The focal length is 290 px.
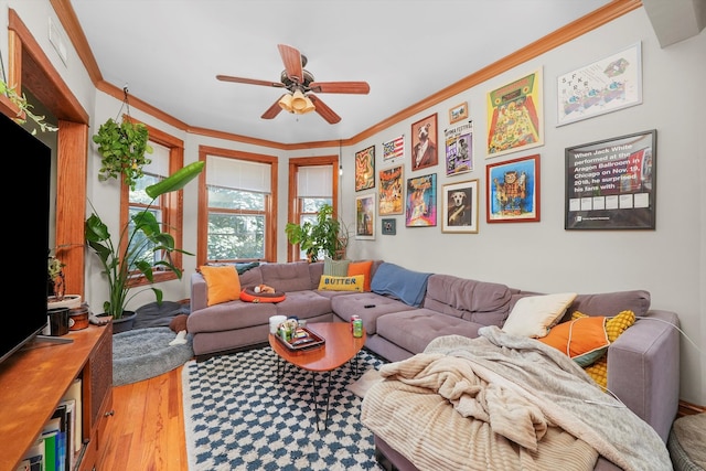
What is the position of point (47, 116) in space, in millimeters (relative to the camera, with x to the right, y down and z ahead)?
(-2926, -1143, 2764)

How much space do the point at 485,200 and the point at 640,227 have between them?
113 centimetres

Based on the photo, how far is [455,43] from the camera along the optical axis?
7.65 ft

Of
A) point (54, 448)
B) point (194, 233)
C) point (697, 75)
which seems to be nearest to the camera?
point (54, 448)

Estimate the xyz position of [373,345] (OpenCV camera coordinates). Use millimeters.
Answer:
(190, 1027, 2684)

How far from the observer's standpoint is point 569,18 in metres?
2.07

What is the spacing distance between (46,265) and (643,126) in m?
3.45

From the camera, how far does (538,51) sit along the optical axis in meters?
2.35

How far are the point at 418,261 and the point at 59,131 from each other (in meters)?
3.74

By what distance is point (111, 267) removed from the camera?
294 cm

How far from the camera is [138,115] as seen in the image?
136 inches

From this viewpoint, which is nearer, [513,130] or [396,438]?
[396,438]

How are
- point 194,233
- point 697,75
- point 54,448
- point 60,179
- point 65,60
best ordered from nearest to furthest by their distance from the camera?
point 54,448 < point 697,75 < point 65,60 < point 60,179 < point 194,233

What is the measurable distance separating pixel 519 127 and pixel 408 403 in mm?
2413

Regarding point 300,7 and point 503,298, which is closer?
point 300,7

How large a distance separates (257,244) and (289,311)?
82.5 inches

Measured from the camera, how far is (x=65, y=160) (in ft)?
8.36

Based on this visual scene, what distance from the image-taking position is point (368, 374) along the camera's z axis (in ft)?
7.91

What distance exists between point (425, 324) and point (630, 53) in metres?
2.35

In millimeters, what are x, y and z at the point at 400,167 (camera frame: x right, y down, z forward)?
(625, -891, 3752)

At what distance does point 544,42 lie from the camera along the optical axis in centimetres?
230

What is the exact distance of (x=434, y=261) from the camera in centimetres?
335

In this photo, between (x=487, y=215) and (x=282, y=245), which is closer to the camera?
(x=487, y=215)
